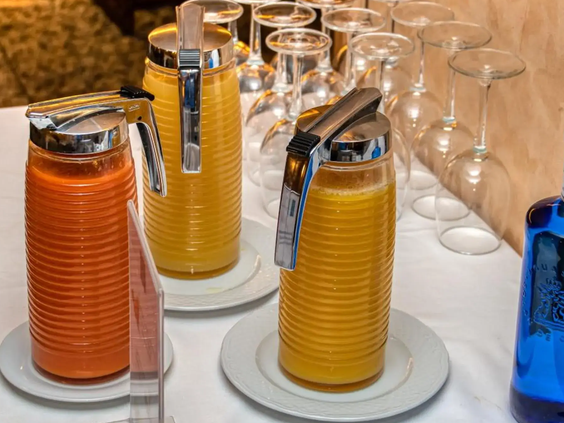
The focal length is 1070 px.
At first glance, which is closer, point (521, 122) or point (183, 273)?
point (183, 273)

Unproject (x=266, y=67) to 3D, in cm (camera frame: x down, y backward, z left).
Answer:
(-19, -145, 2)

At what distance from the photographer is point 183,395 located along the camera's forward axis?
94 centimetres

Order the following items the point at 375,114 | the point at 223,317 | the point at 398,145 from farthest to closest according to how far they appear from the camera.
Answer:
the point at 398,145
the point at 223,317
the point at 375,114

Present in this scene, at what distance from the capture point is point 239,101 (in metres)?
1.12

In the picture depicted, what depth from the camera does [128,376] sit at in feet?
3.10

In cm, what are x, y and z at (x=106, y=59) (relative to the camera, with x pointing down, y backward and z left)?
(-54, -382, 63)

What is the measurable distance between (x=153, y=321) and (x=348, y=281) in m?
0.21

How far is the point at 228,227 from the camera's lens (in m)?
1.11

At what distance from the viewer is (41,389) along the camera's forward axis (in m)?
0.92

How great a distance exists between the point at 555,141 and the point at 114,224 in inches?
22.9

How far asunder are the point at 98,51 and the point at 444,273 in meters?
2.92

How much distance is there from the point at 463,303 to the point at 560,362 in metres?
0.25

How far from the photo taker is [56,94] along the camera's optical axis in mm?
3485

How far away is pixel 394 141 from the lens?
1.28m

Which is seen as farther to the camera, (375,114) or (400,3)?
(400,3)

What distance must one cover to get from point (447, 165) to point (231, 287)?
313 millimetres

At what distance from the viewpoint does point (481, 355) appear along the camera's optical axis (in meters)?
1.02

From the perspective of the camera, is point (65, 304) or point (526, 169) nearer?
point (65, 304)

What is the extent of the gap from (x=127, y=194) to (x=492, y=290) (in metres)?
0.45

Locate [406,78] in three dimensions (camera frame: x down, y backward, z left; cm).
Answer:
(-18, -146, -17)

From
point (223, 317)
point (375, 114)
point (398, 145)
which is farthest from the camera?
point (398, 145)

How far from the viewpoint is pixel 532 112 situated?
4.20 feet
